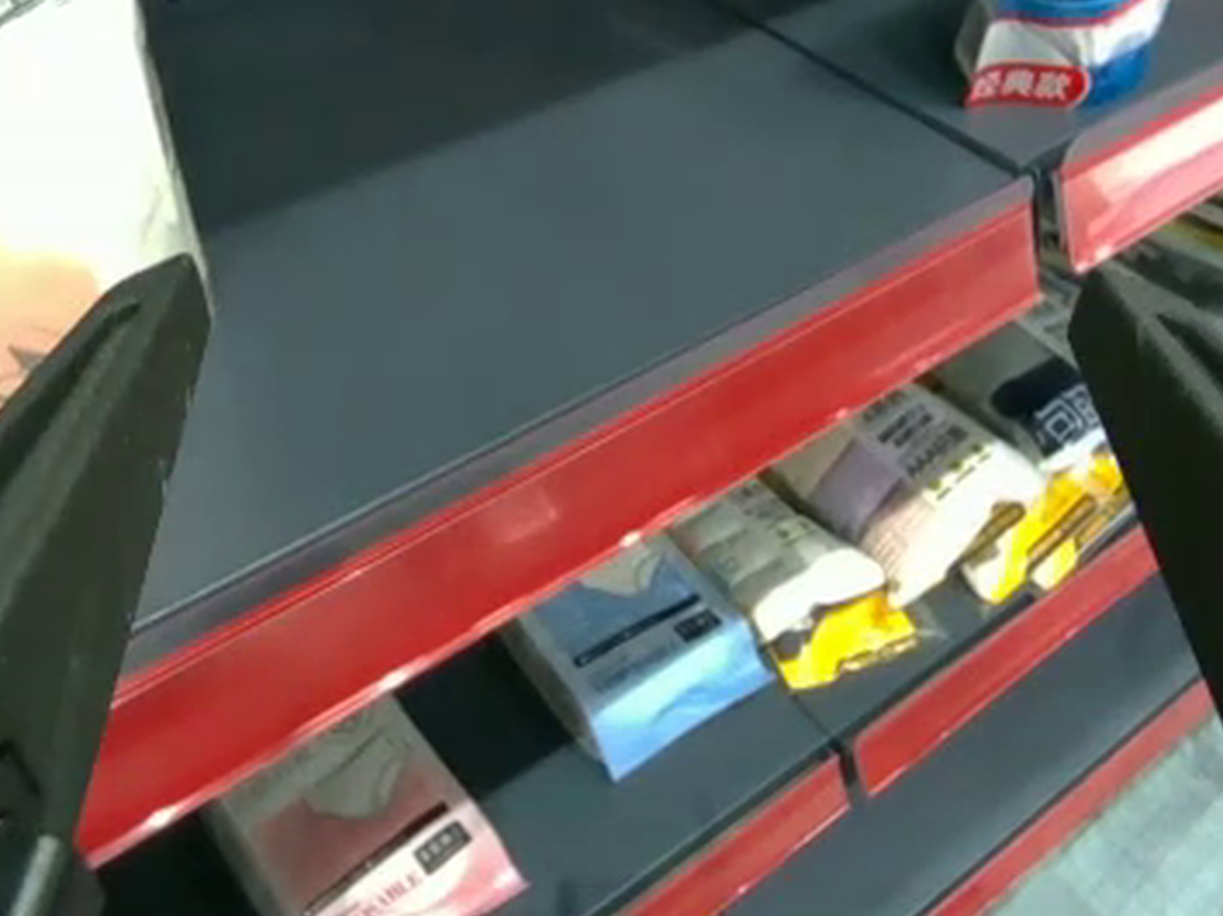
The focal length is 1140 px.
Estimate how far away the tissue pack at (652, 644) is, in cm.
71.5
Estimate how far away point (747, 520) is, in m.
0.770
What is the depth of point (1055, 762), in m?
1.073
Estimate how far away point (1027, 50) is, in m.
0.421
